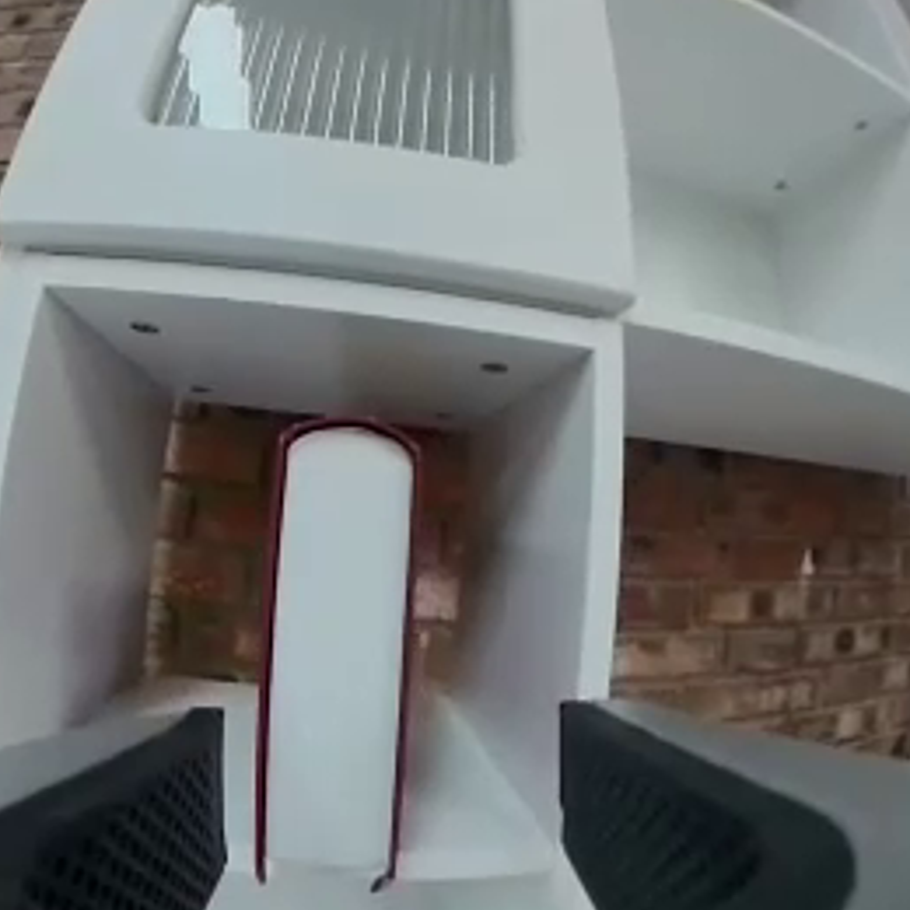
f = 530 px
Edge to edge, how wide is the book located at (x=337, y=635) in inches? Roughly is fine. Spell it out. Two inches
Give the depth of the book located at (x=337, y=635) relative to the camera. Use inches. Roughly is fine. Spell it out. Seven inches
